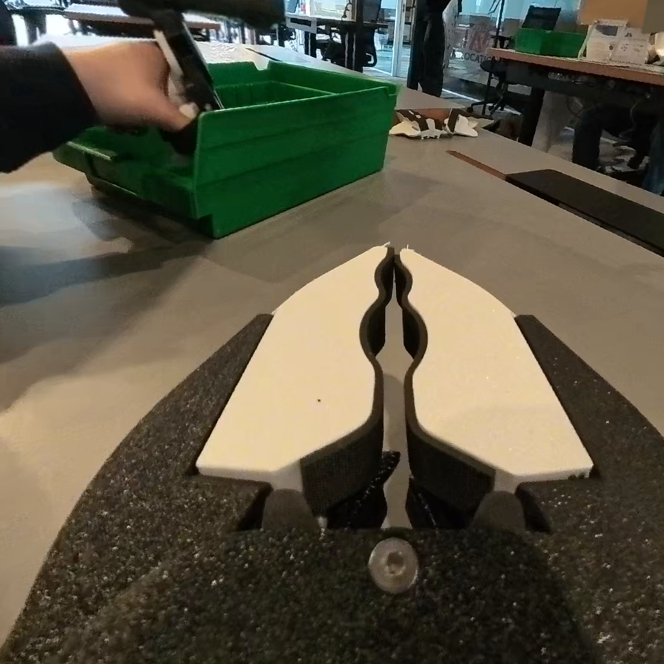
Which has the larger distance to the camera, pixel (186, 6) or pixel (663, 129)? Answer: Looks like pixel (663, 129).
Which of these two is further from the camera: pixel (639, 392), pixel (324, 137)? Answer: Pixel (324, 137) is farther.
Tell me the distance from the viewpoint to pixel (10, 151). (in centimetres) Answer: It's roughly 29.4 cm from the lens.
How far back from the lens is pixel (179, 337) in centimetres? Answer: Its depth is about 26.1 cm.
